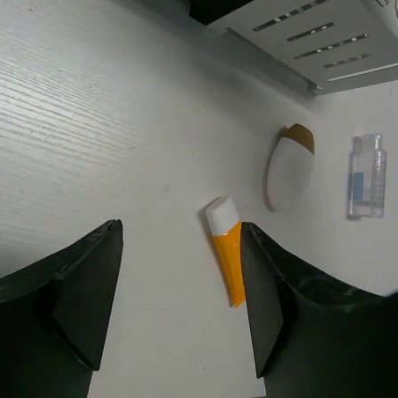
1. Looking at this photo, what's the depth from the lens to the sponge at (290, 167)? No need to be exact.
38 centimetres
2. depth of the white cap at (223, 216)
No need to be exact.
33 centimetres
